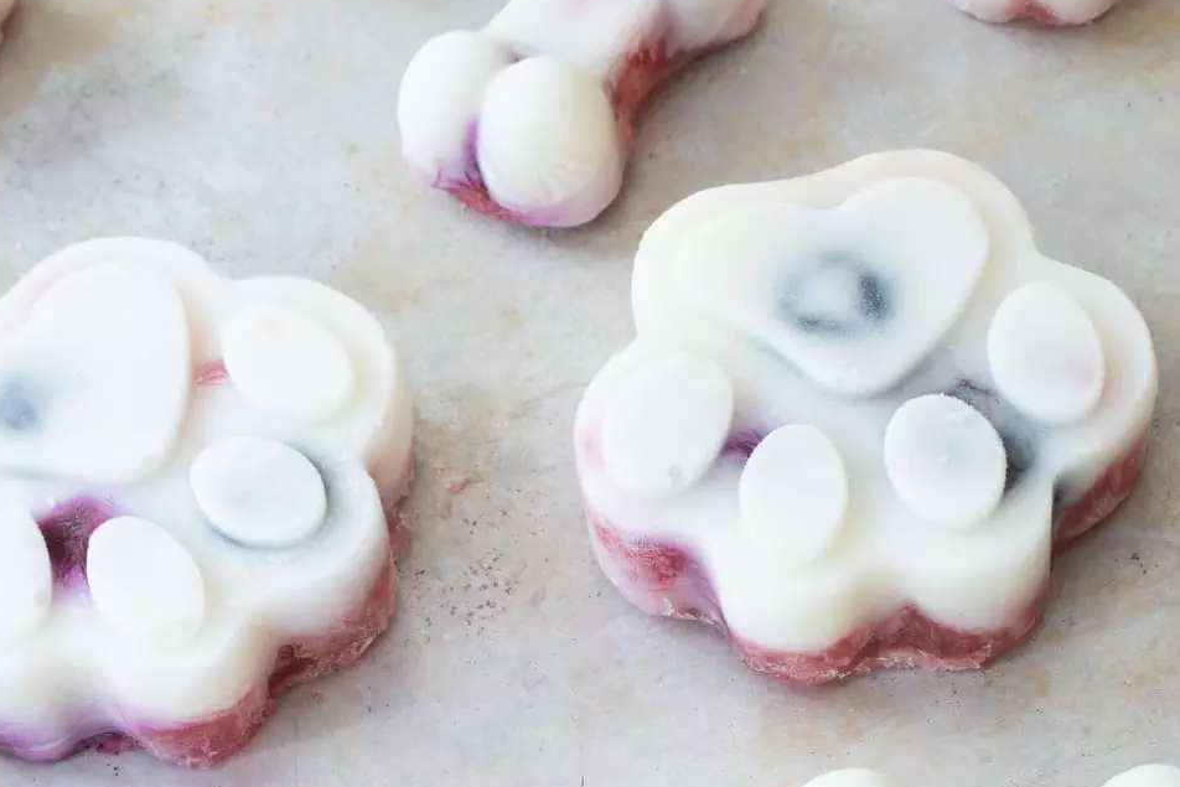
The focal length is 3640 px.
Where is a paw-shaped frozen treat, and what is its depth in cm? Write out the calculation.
Position in the image: (858, 418)
Edges: (588, 506), (1144, 325)
Size in pixels = √((1144 − 588)² + (506 − 325)²) = 585 px
True size ≈ 5.5 cm
Distance = focal length × true size / size in pixels = 3640 × 5.5 / 585 = 34.2 cm
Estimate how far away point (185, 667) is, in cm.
33.5
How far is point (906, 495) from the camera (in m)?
0.337
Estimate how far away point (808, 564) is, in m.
0.335
